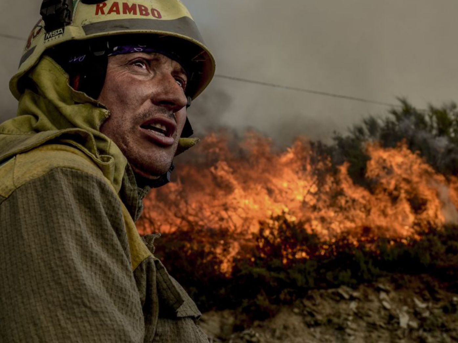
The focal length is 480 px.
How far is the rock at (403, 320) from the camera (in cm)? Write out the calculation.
Edges: (403, 311), (403, 328)
Physical span ~ 30.4 cm
Apparent span = 328 - 311 = 17 px
Depth = focal length * physical span / apparent span = 480 * 30.4 / 17 = 858.4 cm
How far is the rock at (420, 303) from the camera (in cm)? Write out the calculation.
Edges: (412, 299), (427, 307)
Physical span ~ 30.0 cm
Apparent span = sqrt((427 - 412)**2 + (307 - 299)**2) = 17 px
Depth = focal length * physical span / apparent span = 480 * 30.0 / 17 = 847.1 cm
